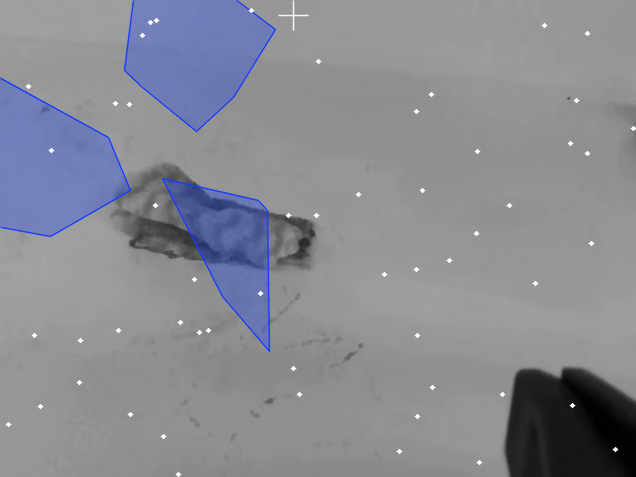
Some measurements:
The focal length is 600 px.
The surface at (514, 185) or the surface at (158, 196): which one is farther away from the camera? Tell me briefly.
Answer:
The surface at (514, 185).
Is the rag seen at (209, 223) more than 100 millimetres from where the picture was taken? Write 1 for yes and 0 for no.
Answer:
1
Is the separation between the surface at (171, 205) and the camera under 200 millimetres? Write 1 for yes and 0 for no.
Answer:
0
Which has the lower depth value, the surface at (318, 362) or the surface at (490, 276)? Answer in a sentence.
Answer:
The surface at (318, 362) is closer.
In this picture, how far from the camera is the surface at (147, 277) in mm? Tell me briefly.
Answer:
About 324 millimetres from the camera.
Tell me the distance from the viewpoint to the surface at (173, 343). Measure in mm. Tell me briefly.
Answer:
Roughly 293 millimetres.
